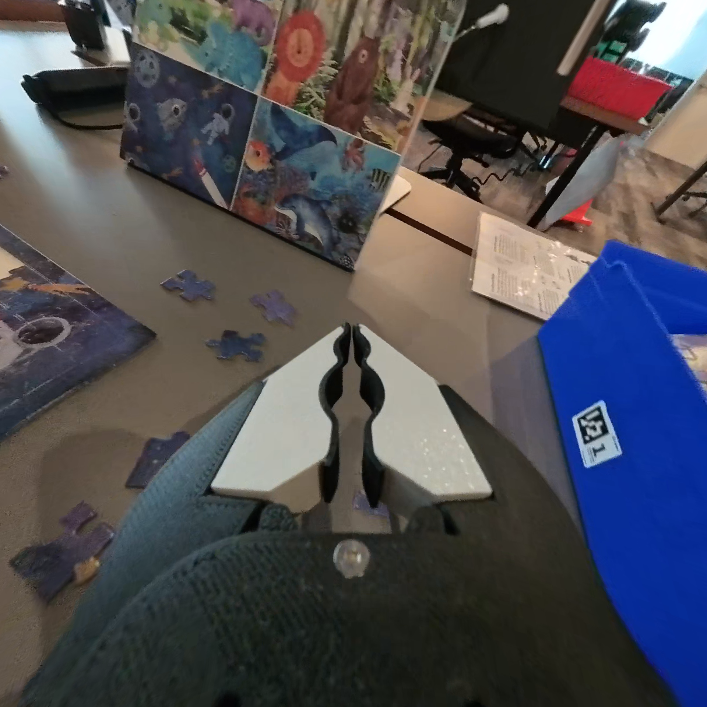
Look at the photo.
(1) Find the distance between the point at x=58, y=27 and the camera. Report lengths in millimetres.
Solution: In this image, the depth of the point at x=58, y=27 is roughly 558 millimeters.
(2) Work out which of the point at x=147, y=332 and the point at x=180, y=275 is closer to the camera.
Solution: Comparing how far the point at x=147, y=332 and the point at x=180, y=275 are from the camera, the nearer is the point at x=147, y=332.
(3) Next: the point at x=548, y=40 or the point at x=76, y=391, which is closer to the camera?
Solution: Between the point at x=548, y=40 and the point at x=76, y=391, the one that comes first in depth is the point at x=76, y=391.
(4) Camera-to-point at x=503, y=76 range? Report lengths in millimetres.
Solution: The distance between the lens and the point at x=503, y=76 is 255 millimeters.
(5) Straight-line distance, the point at x=548, y=40 to the point at x=58, y=27? Report lengths in millimetres.
Solution: In the real scene, the point at x=548, y=40 and the point at x=58, y=27 are separated by 860 millimeters, point to point.
(6) Report the depth value at the point at x=218, y=249. Report lengths in millimetres.
Solution: From where the picture was taken, the point at x=218, y=249 is about 289 millimeters away.
